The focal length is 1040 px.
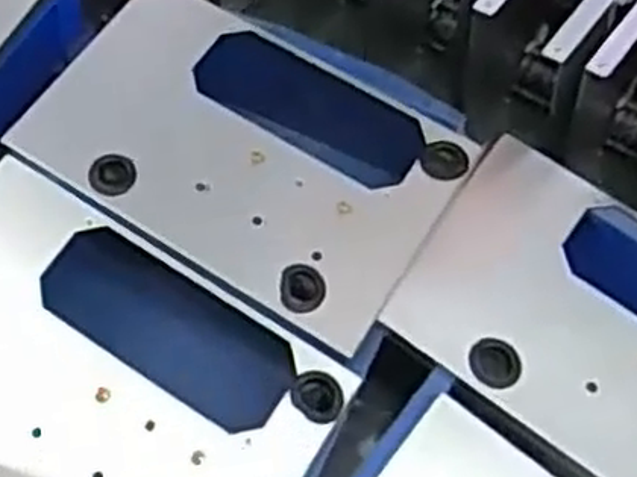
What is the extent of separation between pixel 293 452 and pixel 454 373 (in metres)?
0.090

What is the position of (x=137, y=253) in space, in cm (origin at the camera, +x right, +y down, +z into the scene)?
(-9.6, 0.8, 54.1)

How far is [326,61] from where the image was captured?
616 millimetres

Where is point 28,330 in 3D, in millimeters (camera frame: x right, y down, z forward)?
(-146, 47, 516)

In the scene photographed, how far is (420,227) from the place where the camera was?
22.02 inches

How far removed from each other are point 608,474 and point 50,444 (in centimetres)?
26.4

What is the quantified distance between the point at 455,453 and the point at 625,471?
79 mm

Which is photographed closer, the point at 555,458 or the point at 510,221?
the point at 555,458

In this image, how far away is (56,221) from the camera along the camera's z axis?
1.771 ft

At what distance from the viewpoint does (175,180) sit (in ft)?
1.829

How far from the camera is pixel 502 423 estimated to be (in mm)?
520

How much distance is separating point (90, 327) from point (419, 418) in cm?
16.9

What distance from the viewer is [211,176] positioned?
0.562 m

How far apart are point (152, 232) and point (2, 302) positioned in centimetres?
8.5

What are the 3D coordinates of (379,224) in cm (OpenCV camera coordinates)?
(3.2, -0.8, 55.9)

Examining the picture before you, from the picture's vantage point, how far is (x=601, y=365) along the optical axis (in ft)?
1.775

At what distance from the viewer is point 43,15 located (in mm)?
605

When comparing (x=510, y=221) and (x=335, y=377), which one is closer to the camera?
(x=335, y=377)

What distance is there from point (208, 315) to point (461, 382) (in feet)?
0.425

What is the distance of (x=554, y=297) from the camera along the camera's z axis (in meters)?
0.554
